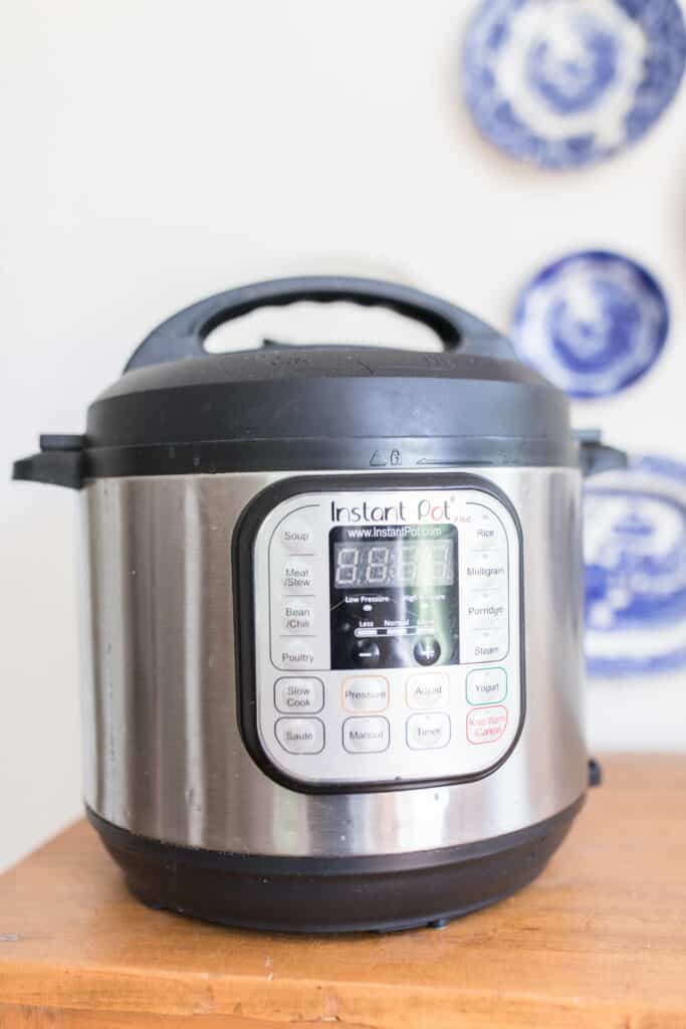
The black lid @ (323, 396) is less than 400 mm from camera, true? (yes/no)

No.

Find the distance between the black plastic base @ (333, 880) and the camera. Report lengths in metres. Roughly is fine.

0.70 m.

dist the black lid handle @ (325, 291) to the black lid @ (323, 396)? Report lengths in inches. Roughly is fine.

5 in.

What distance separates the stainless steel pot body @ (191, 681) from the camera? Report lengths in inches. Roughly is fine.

28 in.

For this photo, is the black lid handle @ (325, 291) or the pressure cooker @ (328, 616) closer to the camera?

The pressure cooker.

